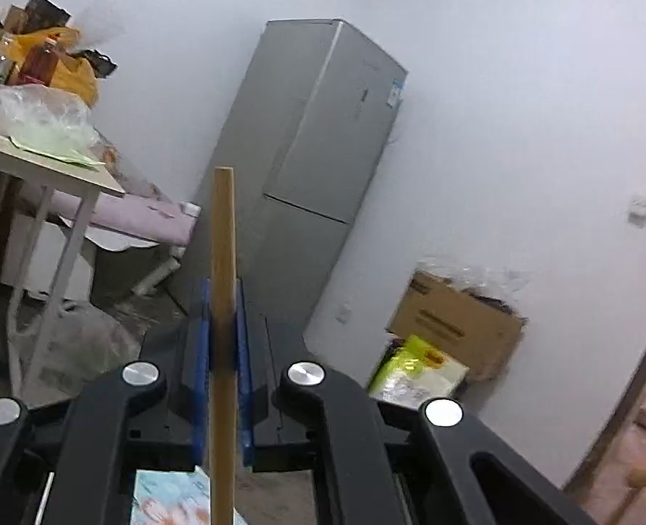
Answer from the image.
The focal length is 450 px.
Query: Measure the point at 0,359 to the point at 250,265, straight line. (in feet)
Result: 3.9 feet
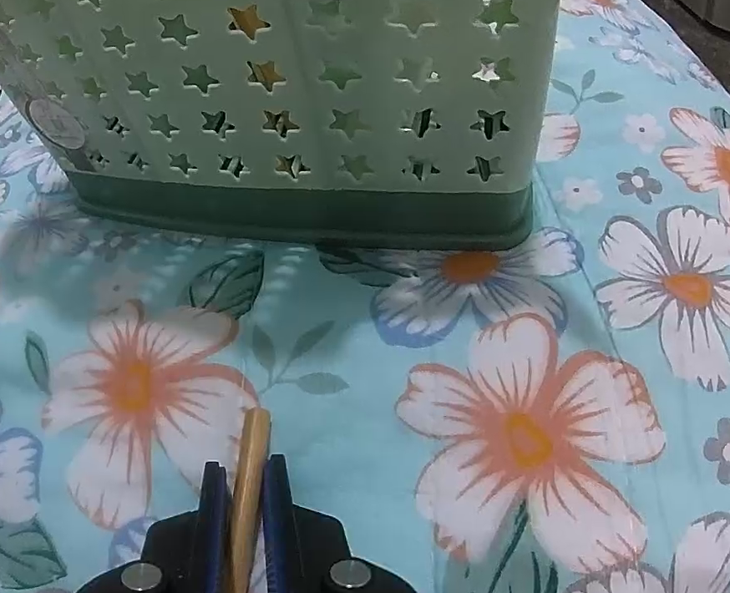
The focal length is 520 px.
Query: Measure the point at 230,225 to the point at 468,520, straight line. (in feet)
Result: 0.4 feet
